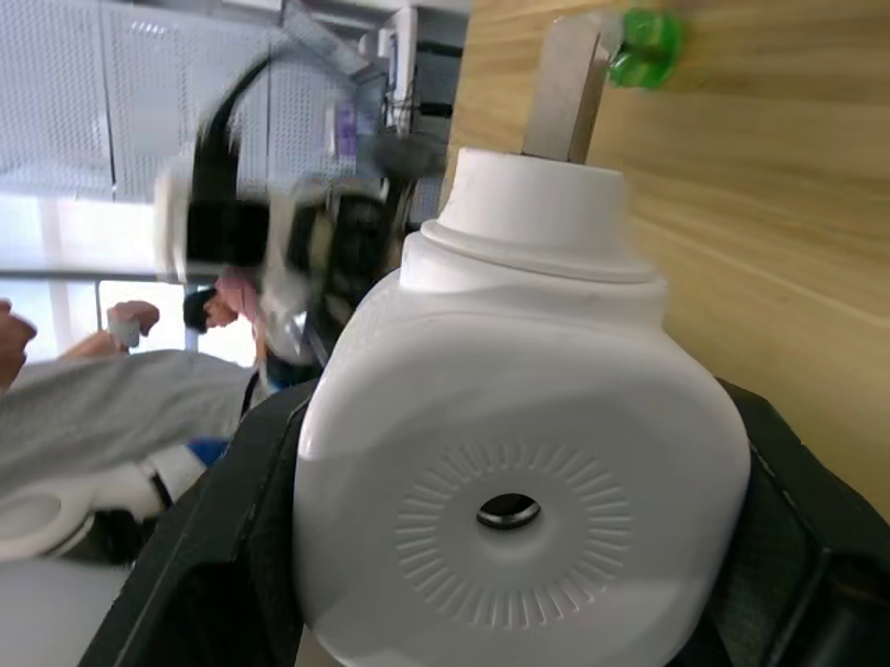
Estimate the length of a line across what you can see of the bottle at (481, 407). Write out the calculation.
Physical span: about 5.1 cm
Opposite edges: (309, 407), (733, 407)
Apparent span = 733 - 309 = 424 px
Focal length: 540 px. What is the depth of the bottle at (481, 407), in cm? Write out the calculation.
Depth = focal length * physical span / apparent span = 540 * 5.1 / 424 = 6.5 cm
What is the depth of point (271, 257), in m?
0.25
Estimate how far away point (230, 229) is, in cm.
23.9
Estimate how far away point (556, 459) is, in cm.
6.5
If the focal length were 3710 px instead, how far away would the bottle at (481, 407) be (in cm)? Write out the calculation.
Depth = focal length * physical span / apparent span = 3710 * 5.1 / 424 = 44.6 cm
